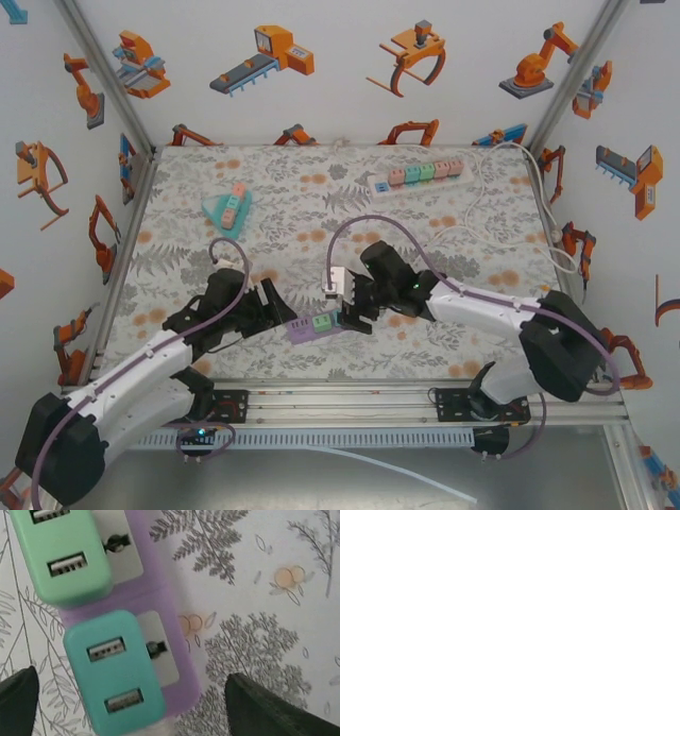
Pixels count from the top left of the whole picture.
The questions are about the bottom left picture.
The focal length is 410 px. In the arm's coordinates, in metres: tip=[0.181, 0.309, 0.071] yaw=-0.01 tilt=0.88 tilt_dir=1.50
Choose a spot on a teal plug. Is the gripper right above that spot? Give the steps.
Teal plug: at (113, 677)
Going straight down, the gripper lands at: (130, 680)
Gap right in the image: about -0.007 m
Gap up in the image: about 0.002 m
Image right, in the arm's axes = (cos(yaw), sin(yaw)) = (cos(-0.01), sin(-0.01)) = (1.000, -0.010)
Image up, in the arm's axes = (-sin(yaw), cos(yaw)) = (0.010, 1.000)
Move = gap right * image right + gap up * image up = -0.007 * (1.000, -0.010) + 0.002 * (0.010, 1.000) = (-0.007, 0.002) m
Target = tip + move = (0.181, 0.309) + (-0.007, 0.002) = (0.174, 0.311) m
Distance to move = sqrt((-0.007)^2 + 0.002^2) = 0.007 m
Lined up (within 0.02 m)? 0.007 < 0.02, so yes
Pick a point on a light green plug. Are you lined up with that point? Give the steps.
Light green plug: at (55, 541)
Going straight down, the gripper lands at: (130, 680)
Gap right in the image: about -0.025 m
Gap up in the image: about 0.047 m
Image right, in the arm's axes = (cos(yaw), sin(yaw)) = (cos(-0.01), sin(-0.01)) = (1.000, -0.010)
Image up, in the arm's axes = (-sin(yaw), cos(yaw)) = (0.010, 1.000)
Move = gap right * image right + gap up * image up = -0.025 * (1.000, -0.010) + 0.047 * (0.010, 1.000) = (-0.025, 0.047) m
Target = tip + move = (0.181, 0.309) + (-0.025, 0.047) = (0.156, 0.356) m
Distance to move = sqrt((-0.025)^2 + 0.047^2) = 0.053 m
Lined up (within 0.02 m)? 0.053 >= 0.02, so no
